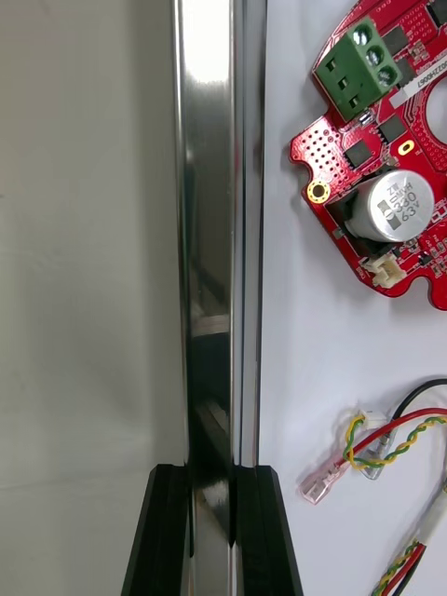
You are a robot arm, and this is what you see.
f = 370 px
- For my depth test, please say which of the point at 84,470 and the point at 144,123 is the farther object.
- the point at 84,470
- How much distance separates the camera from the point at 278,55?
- 0.090 m
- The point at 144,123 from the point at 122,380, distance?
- 0.072 m
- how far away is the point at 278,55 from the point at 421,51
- 0.036 m
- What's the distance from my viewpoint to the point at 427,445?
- 0.132 m
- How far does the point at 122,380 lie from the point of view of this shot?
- 0.110 m
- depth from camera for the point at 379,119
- 0.095 m
